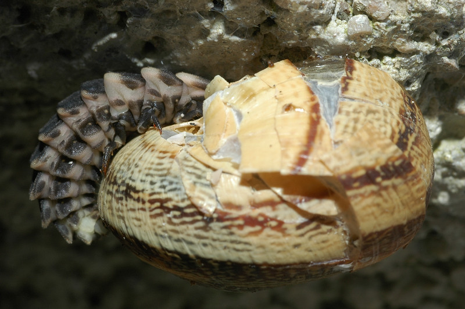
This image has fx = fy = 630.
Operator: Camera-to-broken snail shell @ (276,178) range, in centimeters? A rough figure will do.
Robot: ~5 centimeters
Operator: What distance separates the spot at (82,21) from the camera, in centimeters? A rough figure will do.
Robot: ~6 centimeters
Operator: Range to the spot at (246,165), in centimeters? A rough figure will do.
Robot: ~5 centimeters
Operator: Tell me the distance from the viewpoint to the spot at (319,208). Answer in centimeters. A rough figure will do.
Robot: ~5 centimeters
